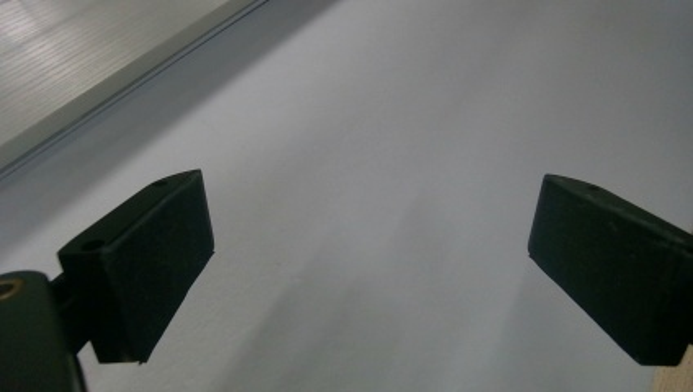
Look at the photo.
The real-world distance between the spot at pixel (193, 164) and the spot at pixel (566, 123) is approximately 19.3 cm.
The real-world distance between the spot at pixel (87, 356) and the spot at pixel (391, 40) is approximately 22.0 cm.
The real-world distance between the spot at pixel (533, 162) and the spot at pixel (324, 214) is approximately 10.5 cm.
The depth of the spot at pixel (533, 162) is 17.3 cm.
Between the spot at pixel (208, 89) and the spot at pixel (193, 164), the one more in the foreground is the spot at pixel (193, 164).
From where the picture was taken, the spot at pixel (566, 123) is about 18.7 cm away.
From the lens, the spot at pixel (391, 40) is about 22.6 cm away.
